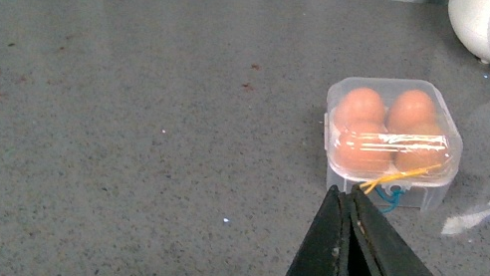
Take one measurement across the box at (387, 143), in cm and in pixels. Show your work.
Physical size ≈ 10.1 cm
Opposite edges: (325, 143), (461, 143)
Size in the image = 461 - 325 = 136 px
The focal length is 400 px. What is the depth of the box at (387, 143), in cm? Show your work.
Depth = focal length · physical size / size in the image = 400 · 10.1 / 136 = 29.7 cm
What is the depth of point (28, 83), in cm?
43.0
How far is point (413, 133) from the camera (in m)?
0.30
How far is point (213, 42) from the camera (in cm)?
53.9
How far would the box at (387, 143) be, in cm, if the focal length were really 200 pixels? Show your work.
Depth = focal length · physical size / size in the image = 200 · 10.1 / 136 = 14.9 cm
